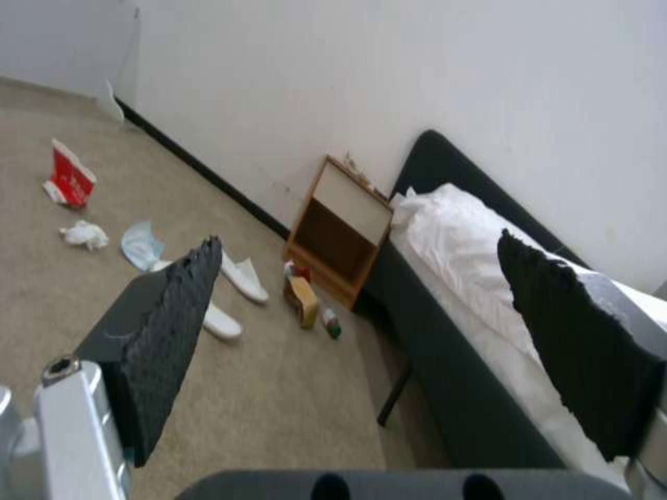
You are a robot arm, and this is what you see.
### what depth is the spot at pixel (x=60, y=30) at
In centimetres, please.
130.6 cm

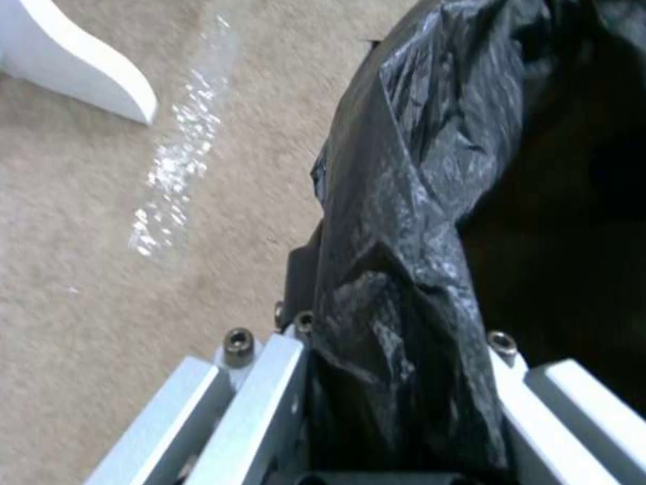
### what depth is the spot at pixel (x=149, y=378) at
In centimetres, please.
31.5 cm

